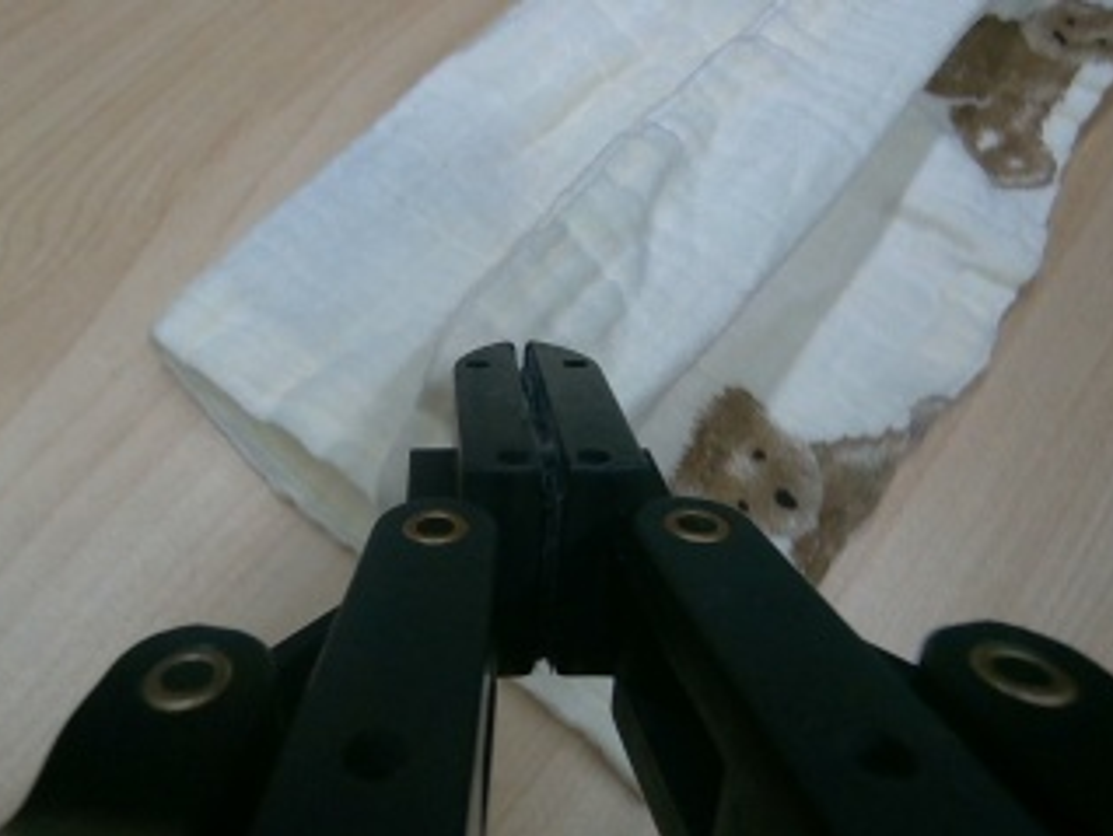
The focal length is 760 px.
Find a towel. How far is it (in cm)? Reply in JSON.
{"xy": [673, 187], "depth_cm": 17.6}
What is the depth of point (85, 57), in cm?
20.4
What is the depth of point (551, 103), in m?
0.20
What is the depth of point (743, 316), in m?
0.18
